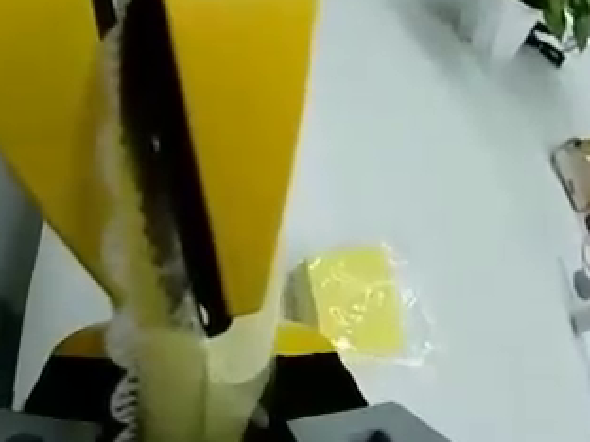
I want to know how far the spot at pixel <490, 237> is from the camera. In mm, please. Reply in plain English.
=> Looks like 417 mm.
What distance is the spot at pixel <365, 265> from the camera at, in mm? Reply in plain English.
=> 327 mm.
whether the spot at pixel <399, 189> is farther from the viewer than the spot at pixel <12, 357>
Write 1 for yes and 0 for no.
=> 1
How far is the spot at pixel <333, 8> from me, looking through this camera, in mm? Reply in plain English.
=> Close to 604 mm.
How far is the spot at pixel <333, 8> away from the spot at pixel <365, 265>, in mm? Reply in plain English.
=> Roughly 477 mm in a straight line.
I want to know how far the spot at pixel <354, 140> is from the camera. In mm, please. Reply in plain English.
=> 450 mm.
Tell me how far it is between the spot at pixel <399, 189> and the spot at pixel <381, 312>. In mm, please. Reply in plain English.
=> roughly 164 mm
